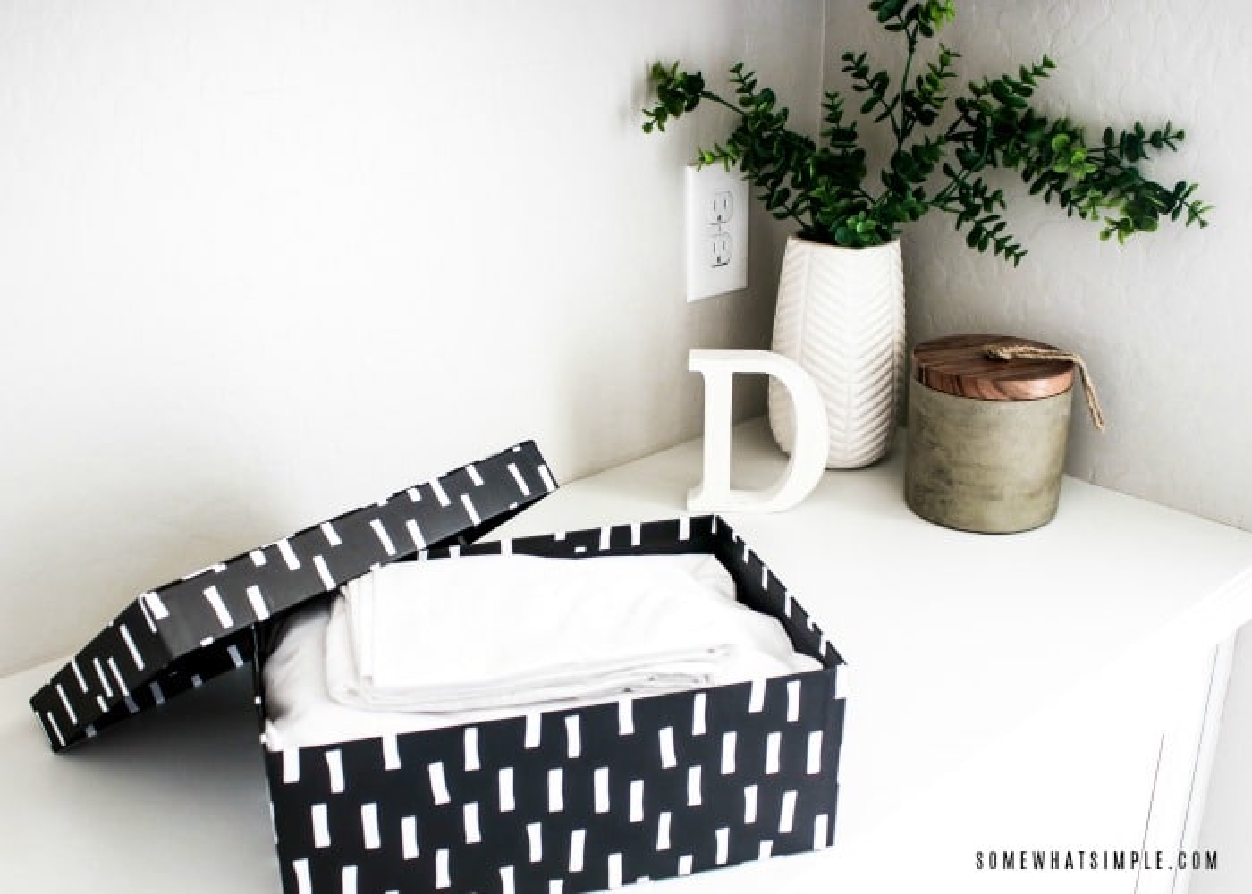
(1) In this picture, how far from the camera is the black box lid at 270,589 (feet)?
Solution: 3.4 ft.
(2) what is distance between the white wooden letter at 719,433 and the white linen at 512,640
I need it in feet.
Solution: 1.2 ft.
(3) From where this photo was taken, how far away is the white linen (feet)?
Solution: 3.4 ft.
(4) how far away is the concrete jar from the camera in this shot
I need it in feet.
Solution: 4.3 ft.
(5) What is the distance between the camera and the wooden lid at 988,371 (feet)?
Solution: 4.3 ft.
(6) Estimate the distance between the camera and the white wooden letter. I need it in feet.
Solution: 4.5 ft.
(7) What distance is the white ceramic vase from the camera at (feet)?
Solution: 4.6 ft.
(8) Determine whether the surface at 288,304 is located at a distance greater than 2 ft from the camera. Answer yes or no.
Solution: Yes.
